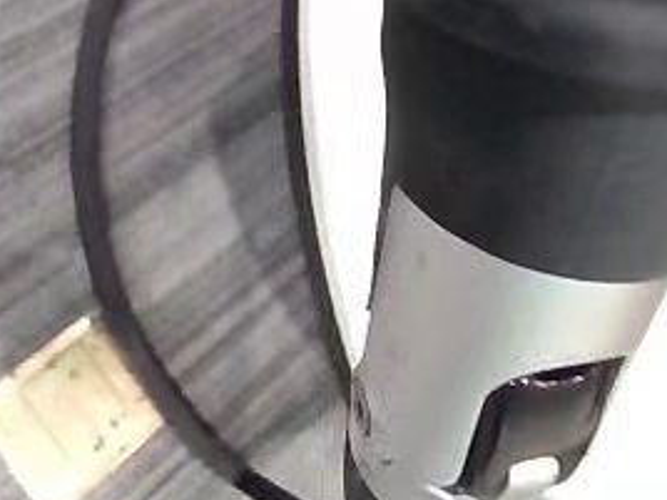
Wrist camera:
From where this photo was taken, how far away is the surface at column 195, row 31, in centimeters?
About 63.9 centimeters

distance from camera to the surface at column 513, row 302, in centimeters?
About 7.3 centimeters

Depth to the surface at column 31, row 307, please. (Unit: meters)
About 0.580 meters

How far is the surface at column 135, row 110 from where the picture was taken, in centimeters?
About 61.5 centimeters

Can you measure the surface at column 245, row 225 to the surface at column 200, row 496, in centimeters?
About 22.4 centimeters

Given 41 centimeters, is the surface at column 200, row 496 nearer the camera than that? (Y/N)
N

